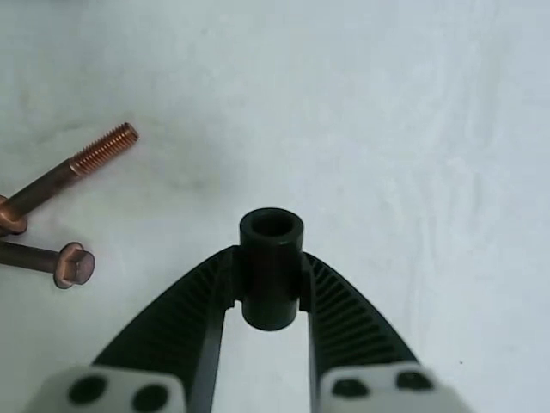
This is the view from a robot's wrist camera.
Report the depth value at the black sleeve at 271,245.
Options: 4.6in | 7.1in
4.6in
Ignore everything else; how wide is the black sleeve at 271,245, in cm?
2.1cm.
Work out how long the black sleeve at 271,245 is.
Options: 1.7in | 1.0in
1.7in
